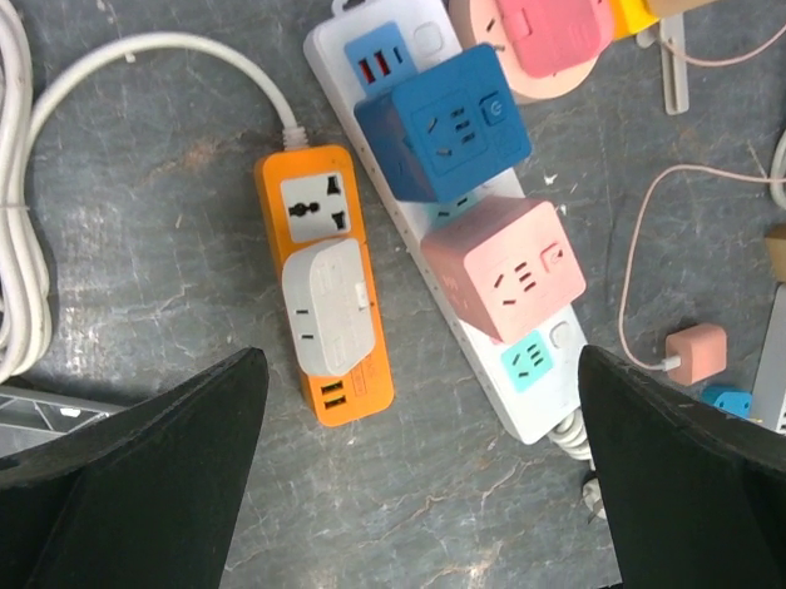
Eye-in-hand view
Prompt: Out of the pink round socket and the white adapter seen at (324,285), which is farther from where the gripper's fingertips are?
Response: The pink round socket.

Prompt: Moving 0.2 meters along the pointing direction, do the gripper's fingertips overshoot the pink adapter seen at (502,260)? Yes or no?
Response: Yes.

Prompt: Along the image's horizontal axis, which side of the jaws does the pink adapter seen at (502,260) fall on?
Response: Right.

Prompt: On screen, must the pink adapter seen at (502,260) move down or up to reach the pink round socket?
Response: Up.

